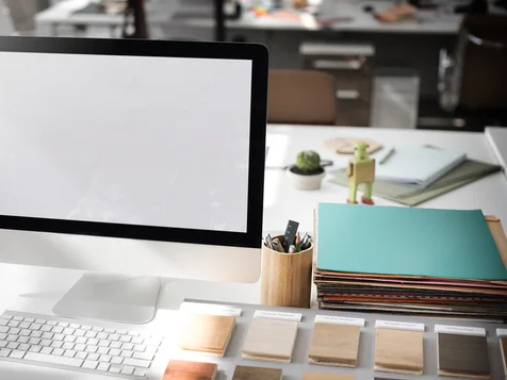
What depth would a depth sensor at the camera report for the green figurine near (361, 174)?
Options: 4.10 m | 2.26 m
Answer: 2.26 m
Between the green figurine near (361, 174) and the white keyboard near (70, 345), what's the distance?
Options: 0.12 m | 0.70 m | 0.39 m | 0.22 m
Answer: 0.70 m
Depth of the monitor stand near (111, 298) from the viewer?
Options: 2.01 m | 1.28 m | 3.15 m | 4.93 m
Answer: 2.01 m
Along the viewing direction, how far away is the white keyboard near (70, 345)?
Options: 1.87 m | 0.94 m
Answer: 1.87 m
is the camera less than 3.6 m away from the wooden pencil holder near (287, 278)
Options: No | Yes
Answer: Yes
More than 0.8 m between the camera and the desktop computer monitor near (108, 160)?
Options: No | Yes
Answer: Yes
